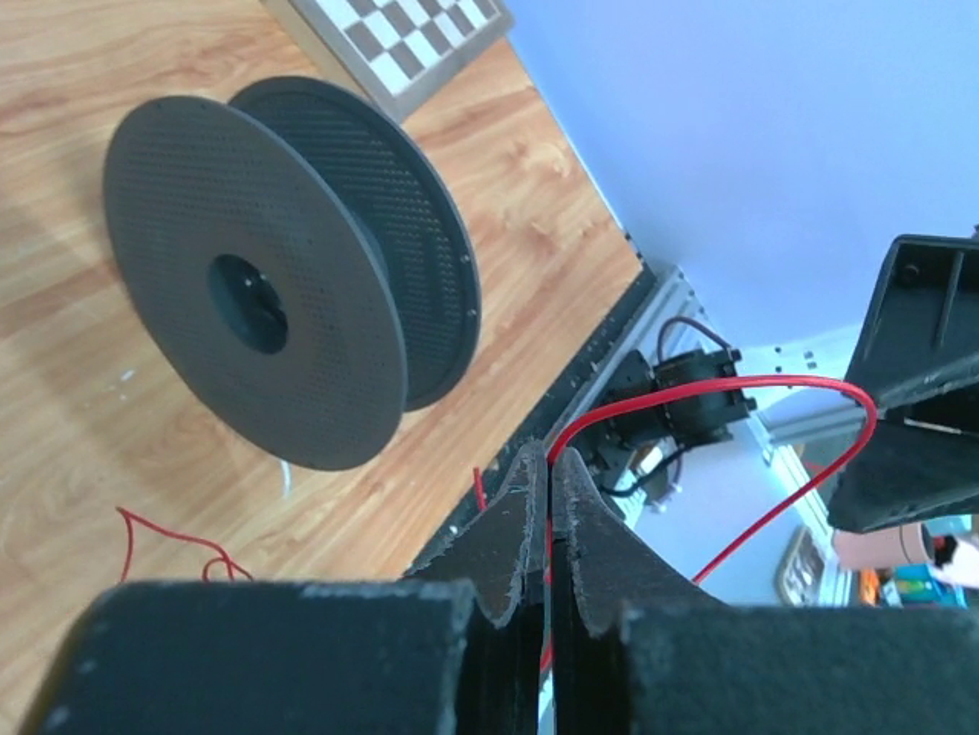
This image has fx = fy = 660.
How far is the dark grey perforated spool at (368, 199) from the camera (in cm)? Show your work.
Real span ≈ 15.5 cm
Edges: (299, 78), (465, 366)
Span in pixels = √((465 − 299)² + (366 − 78)²) = 332 px
Depth = focal length × real span / span in pixels = 660 × 15.5 / 332 = 30.8 cm
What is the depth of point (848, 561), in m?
1.014
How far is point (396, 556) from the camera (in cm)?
47.0
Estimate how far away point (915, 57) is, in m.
0.684
